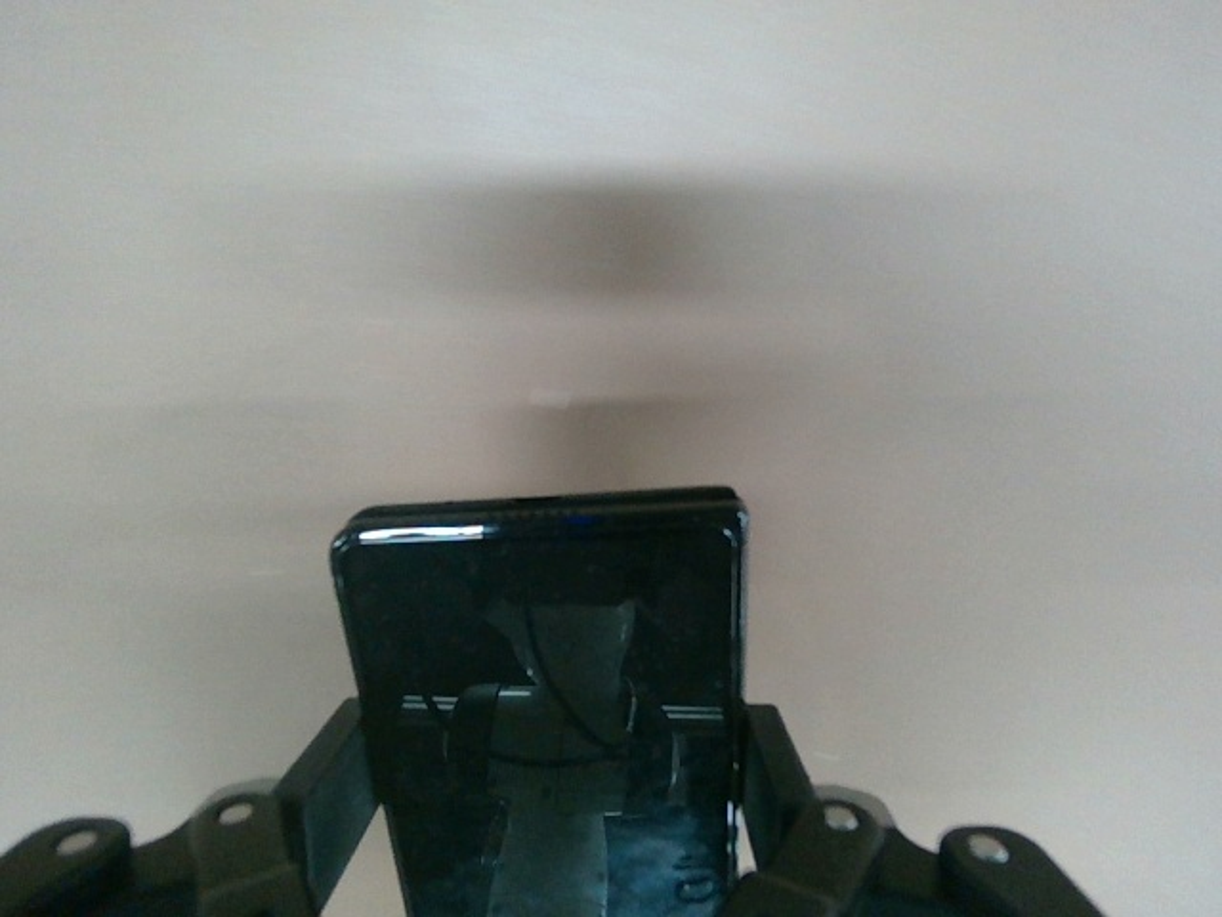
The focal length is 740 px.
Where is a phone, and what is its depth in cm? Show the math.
Pixel: (545, 644)
Edge pixels: (361, 702), (739, 702)
Span in the image = 739 - 361 = 378 px
Real span ≈ 7.2 cm
Depth = focal length * real span / span in the image = 740 * 7.2 / 378 = 14.1 cm
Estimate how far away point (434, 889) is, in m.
0.154
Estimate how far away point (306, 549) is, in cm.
24.6
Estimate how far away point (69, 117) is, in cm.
19.7
